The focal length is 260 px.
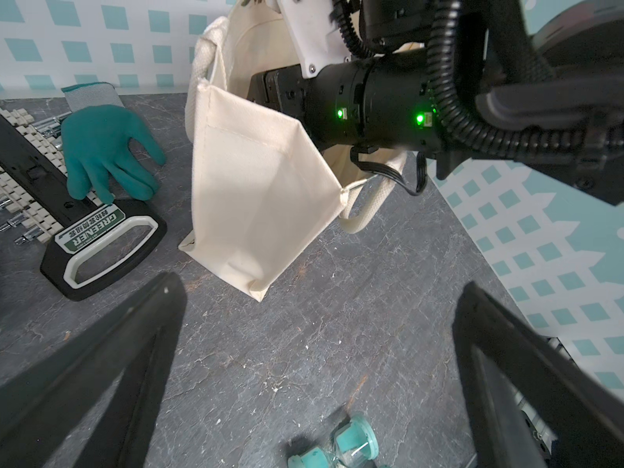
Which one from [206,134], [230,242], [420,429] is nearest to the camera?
[206,134]

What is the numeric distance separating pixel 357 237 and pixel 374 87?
356 mm

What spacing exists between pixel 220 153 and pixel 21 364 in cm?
29.3

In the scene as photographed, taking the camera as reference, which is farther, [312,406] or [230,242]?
[312,406]

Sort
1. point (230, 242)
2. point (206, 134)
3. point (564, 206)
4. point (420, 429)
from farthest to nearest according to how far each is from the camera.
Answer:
point (564, 206), point (420, 429), point (230, 242), point (206, 134)

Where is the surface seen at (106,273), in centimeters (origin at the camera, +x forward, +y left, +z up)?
(28.6, 23.7, -4.3)

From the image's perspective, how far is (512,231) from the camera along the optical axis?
60.0cm

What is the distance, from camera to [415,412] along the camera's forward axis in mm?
397

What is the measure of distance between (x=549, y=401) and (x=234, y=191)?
0.195 meters

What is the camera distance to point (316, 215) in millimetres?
186

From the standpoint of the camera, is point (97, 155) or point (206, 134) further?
point (97, 155)

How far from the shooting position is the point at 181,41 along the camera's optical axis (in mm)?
403

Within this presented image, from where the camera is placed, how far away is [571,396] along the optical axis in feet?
0.197

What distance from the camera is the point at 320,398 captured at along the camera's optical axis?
0.354 meters

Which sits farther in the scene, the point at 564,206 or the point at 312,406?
the point at 564,206

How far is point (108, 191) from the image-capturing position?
313 mm

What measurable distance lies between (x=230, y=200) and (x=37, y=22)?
377mm

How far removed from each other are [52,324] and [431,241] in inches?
25.48

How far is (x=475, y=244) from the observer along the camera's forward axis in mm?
659

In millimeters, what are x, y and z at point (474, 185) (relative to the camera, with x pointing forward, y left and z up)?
(625, -368, 106)

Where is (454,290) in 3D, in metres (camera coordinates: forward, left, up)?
(0.568, -0.293, -0.109)

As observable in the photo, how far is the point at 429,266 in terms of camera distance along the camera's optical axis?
1.849 ft

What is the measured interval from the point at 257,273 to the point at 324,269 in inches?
6.88
